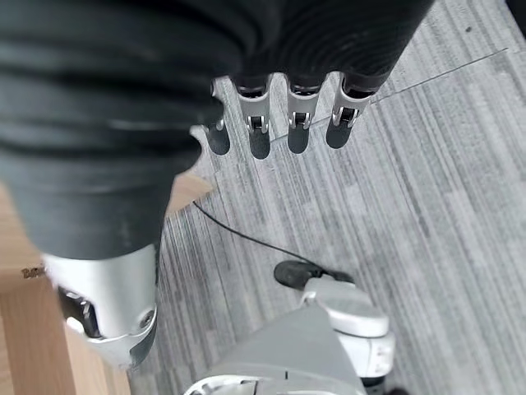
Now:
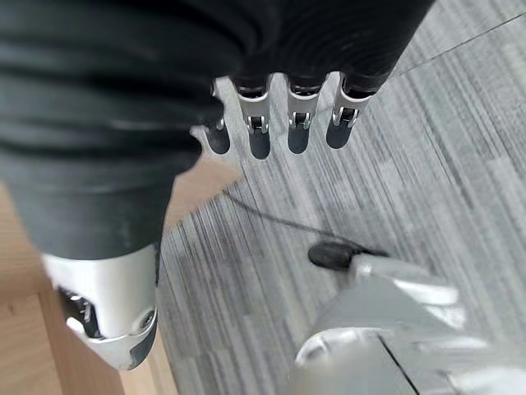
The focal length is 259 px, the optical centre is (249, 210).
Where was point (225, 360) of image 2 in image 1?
[184, 375]
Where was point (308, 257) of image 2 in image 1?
[274, 275]
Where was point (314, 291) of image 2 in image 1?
[277, 309]
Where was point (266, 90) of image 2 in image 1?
on the gripper
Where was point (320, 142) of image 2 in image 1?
[292, 160]
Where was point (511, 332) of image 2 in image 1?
[462, 361]
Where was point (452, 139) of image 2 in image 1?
[414, 169]
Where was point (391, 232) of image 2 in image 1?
[354, 255]
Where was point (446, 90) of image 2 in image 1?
[411, 123]
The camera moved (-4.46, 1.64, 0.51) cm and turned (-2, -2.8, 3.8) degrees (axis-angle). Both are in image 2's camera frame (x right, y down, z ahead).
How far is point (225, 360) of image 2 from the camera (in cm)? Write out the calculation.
In image 1: (184, 375)
Lens distortion: small
Without the rotation = (184, 375) rotated by (2, 2.8, -3.8) degrees = (209, 364)
Shift in x = 209 - 225 = -16 px
Pixels from centre = 209 - 249 = -40 px
Depth = (focal length * move right - pixels from centre * move ahead) / shift = (259 * (-4.46) - (-40) * 0.51) / (-16) = (-1155.14 - (-20.4)) / (-16) = -1134.74 / (-16) = 70.9 cm
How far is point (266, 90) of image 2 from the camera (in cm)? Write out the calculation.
In image 1: it moves with the camera, so can't triangulate
Estimated depth: about 11.6 cm
